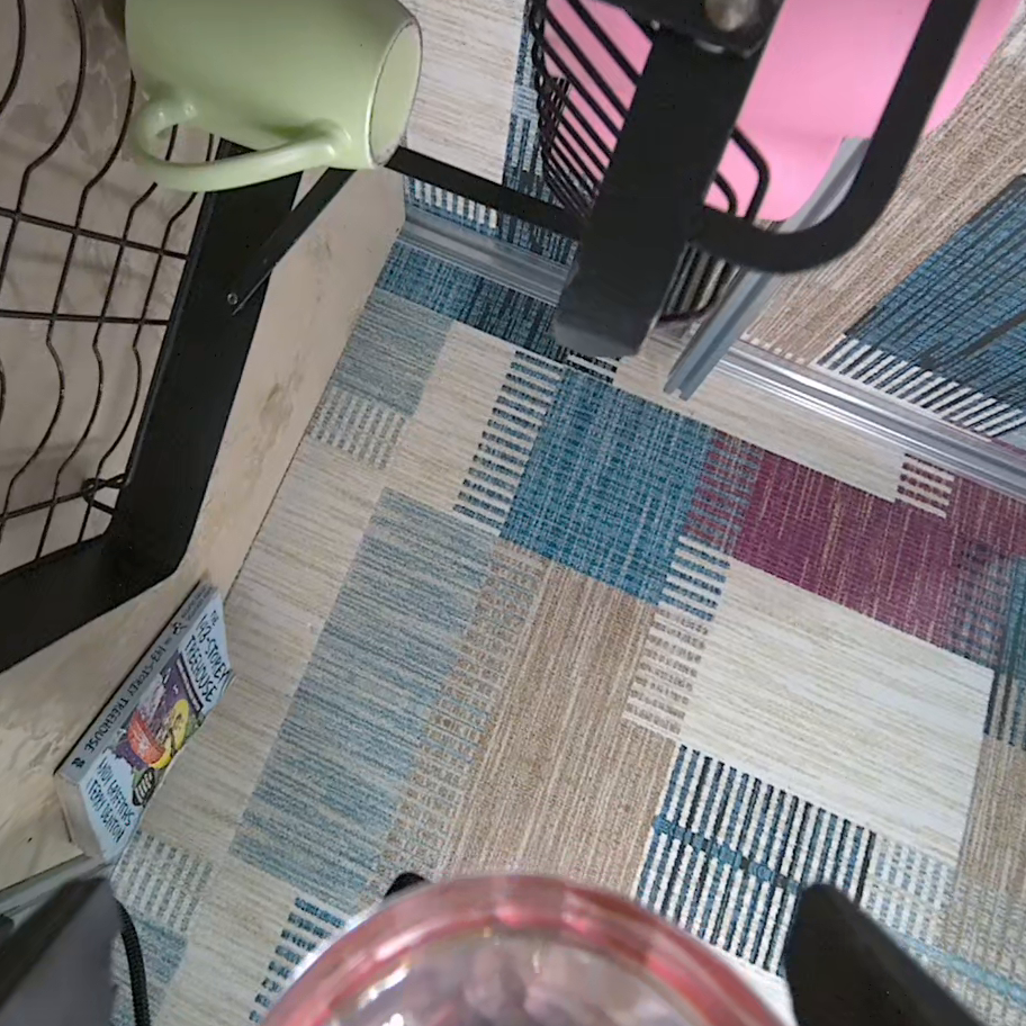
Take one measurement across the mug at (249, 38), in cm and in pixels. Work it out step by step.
Actual size ≈ 11.6 cm
Edges: (128, 44), (419, 31)
Size in pixels = √((419 − 128)² + (44 − 31)²) = 291 px
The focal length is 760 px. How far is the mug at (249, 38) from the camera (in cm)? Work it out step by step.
Distance from the camera = focal length × actual size ÷ size in pixels = 760 × 11.6 ÷ 291 = 30.3 cm
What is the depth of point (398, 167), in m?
0.393
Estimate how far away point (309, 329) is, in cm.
73.1
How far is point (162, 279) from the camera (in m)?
0.413
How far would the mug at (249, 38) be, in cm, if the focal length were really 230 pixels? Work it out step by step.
Distance from the camera = focal length × actual size ÷ size in pixels = 230 × 11.6 ÷ 291 = 9.2 cm
